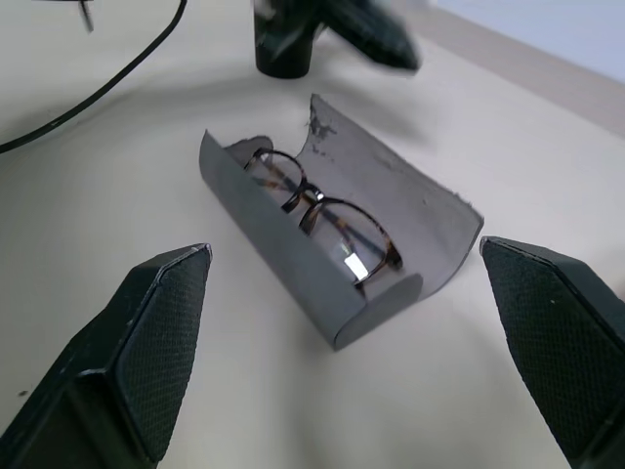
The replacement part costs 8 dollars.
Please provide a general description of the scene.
An open grey case holding a pair of glasses with dark, tortoiseshell-patterned frames rests on a pale surface. Two dark, textured gripper fingers extend into view from the left and right. A black cable and a blurry dark object are visible towards the top.
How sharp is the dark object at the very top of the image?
It is noticeably blurred.
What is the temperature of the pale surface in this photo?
The photo cannot show that.
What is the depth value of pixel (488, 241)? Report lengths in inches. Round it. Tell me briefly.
About 4 in.
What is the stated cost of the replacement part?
The stated cost of the replacement part is 8 dollars.
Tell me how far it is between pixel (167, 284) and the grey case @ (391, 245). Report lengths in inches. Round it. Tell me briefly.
roughly 7 in
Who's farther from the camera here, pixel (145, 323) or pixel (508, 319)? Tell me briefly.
Pixel (508, 319) is the more distant one.
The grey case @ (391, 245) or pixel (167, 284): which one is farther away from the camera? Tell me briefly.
Looks like the grey case @ (391, 245).
